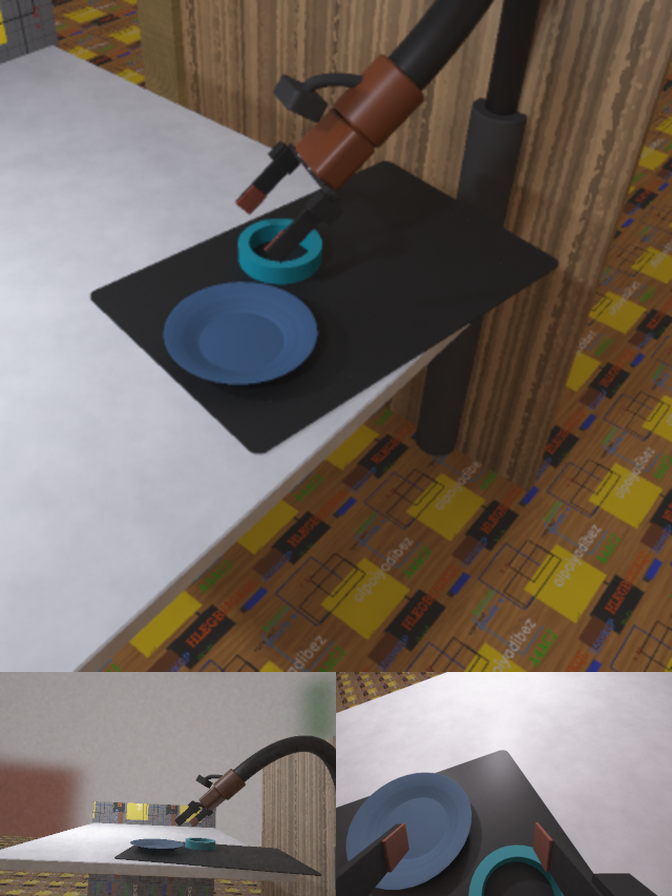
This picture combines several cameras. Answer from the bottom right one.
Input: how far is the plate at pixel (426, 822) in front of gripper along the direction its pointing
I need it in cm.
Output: 9.1 centimeters.
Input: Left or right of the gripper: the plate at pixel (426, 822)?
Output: Left.
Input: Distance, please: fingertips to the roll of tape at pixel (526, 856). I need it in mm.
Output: 75 millimeters.
